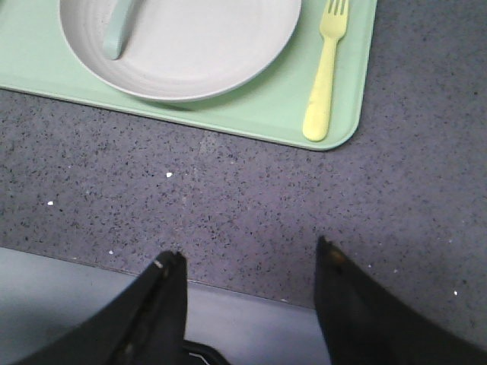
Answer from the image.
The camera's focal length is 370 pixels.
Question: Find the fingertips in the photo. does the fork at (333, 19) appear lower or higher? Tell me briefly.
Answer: The fork at (333, 19) is higher in the photo.

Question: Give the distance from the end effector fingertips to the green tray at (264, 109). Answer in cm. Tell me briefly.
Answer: I estimate 24.5 centimeters.

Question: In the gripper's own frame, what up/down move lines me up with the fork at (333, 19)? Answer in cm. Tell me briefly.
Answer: Move 8.3 centimeters up.

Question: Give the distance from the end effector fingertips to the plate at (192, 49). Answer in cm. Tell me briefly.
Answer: I estimate 29.4 centimeters.

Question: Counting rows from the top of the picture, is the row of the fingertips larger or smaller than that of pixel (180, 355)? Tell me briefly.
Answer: The row number is smaller for the fingertips.

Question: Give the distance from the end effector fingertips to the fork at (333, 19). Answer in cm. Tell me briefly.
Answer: I estimate 32.5 centimeters.

